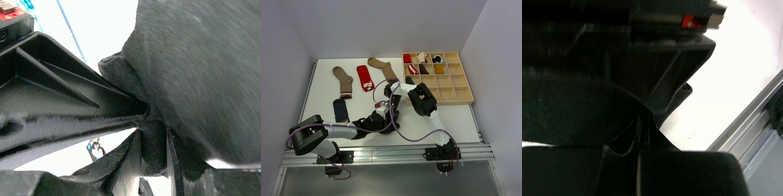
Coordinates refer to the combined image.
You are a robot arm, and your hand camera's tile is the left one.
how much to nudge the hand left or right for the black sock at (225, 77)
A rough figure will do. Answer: right 0.03m
